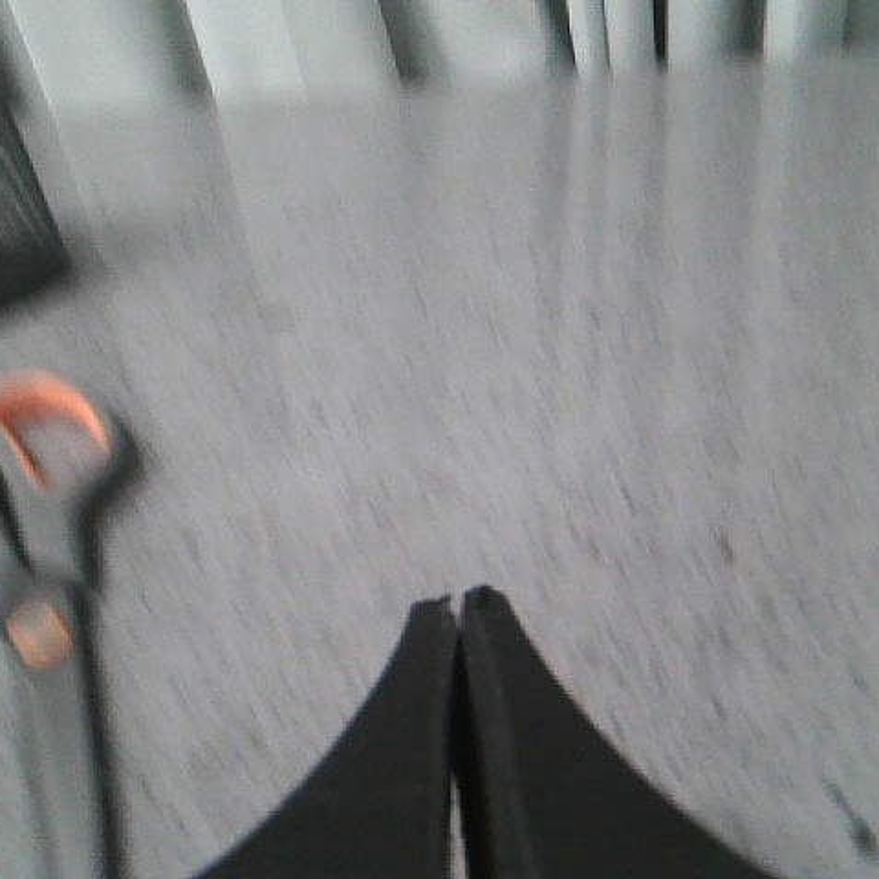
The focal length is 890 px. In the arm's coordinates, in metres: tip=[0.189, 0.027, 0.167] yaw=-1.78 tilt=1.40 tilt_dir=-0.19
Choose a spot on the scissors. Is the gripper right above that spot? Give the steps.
Scissors: at (10, 530)
Where the gripper would land: below the picture
Error right in the picture ≈ -0.124 m
Error up in the picture ≈ 0.106 m
Picture right, in the arm's axes = (cos(yaw), sin(yaw)) = (cos(-1.78), sin(-1.78)) = (-0.208, -0.978)
Picture up, in the arm's axes = (-sin(yaw), cos(yaw)) = (0.978, -0.208)
Move = error right × picture right + error up × picture up = -0.124 × (-0.208, -0.978) + 0.106 × (0.978, -0.208) = (0.129, 0.099) m
Target = tip + move = (0.189, 0.027) + (0.129, 0.099) = (0.318, 0.126) m
Distance to move = √(0.129² + 0.099²) = 0.163 m
Lined up (within 0.02 m)? 0.163 ≥ 0.02, so no
